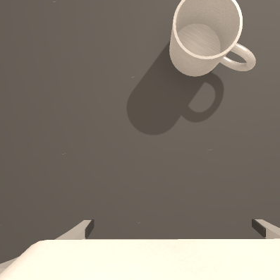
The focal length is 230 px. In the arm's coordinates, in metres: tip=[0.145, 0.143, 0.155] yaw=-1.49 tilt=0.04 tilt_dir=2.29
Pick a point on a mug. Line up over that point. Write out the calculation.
Mug: pixel (207, 33)
Where the gripper would land: (164, 168)
Gap right in the picture: about 0.059 m
Gap up in the picture: about 0.193 m
Picture right, in the arm's axes = (cos(yaw), sin(yaw)) = (cos(-1.49), sin(-1.49)) = (0.081, -0.997)
Picture up, in the arm's axes = (-sin(yaw), cos(yaw)) = (0.997, 0.081)
Move = gap right * picture right + gap up * picture up = 0.059 * (0.081, -0.997) + 0.193 * (0.997, 0.081) = (0.197, -0.043) m
New position = tip + move = (0.145, 0.143) + (0.197, -0.043) = (0.342, 0.100) m
Length of the move = sqrt(0.197^2 + (-0.043)^2) = 0.202 m
Lined up already (within 0.02 m)? 0.202 >= 0.02, so no
